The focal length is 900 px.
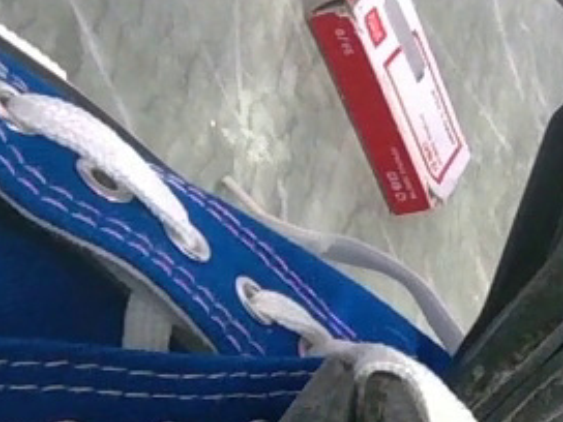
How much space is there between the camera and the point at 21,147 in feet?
0.417

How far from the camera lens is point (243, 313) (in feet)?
0.488

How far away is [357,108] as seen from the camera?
0.272m

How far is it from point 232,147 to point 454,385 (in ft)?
0.349

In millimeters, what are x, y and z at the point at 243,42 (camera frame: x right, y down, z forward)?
(-9, -43, 239)

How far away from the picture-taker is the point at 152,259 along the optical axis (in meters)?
0.138

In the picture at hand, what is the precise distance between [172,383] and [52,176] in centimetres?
3.3

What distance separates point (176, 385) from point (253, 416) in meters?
0.015

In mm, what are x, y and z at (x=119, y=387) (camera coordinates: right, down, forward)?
(-22, 24, 125)

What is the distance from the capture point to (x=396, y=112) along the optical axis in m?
0.269

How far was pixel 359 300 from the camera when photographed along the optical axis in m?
0.173

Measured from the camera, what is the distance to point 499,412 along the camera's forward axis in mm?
140

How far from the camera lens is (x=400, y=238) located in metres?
0.290

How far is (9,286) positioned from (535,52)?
334 mm

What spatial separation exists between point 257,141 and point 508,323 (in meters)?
0.117

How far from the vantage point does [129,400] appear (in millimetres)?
126

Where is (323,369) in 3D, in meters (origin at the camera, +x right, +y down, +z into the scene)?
(0.007, 0.025, 0.139)
